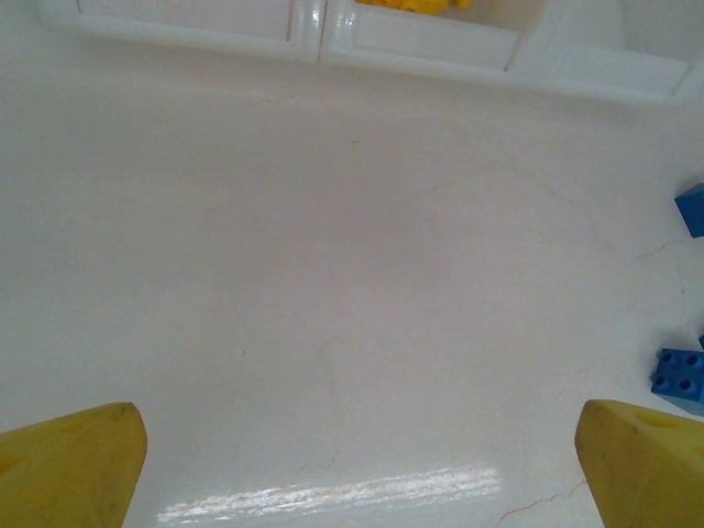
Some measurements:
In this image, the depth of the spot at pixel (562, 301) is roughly eleven inches.
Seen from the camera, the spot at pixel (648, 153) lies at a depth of twelve inches.
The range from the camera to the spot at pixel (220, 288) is nine inches.
